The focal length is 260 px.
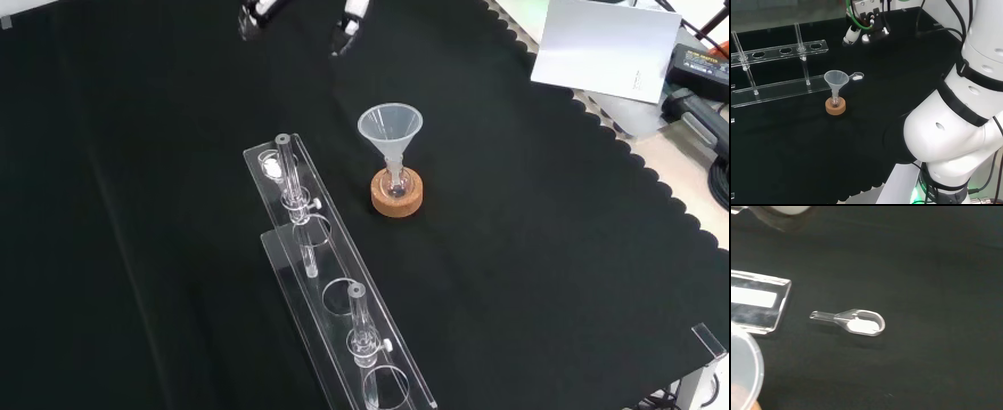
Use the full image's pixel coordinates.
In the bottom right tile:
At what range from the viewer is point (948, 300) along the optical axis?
1.487 feet

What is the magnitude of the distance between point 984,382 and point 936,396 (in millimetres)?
78

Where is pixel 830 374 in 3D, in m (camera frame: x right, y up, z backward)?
(-0.048, -0.086, -0.336)

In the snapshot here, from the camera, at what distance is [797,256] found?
1.478ft

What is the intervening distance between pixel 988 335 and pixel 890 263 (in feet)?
0.683

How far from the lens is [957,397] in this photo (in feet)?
1.145

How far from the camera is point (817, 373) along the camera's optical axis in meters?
0.334

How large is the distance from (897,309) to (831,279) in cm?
12.0

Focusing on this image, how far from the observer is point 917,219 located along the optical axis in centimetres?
58.1

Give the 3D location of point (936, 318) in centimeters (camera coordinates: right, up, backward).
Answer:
(11.1, -1.7, -42.3)

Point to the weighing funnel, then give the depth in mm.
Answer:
(854, 322), 379 mm

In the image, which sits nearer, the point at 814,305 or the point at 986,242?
the point at 814,305

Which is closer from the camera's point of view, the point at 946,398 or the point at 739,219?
the point at 946,398

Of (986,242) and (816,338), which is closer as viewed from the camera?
(816,338)

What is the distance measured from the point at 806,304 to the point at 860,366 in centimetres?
12.5

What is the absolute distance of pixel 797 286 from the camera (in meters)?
0.411

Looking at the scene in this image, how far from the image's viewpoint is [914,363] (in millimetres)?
368

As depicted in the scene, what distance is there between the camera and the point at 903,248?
0.514 m
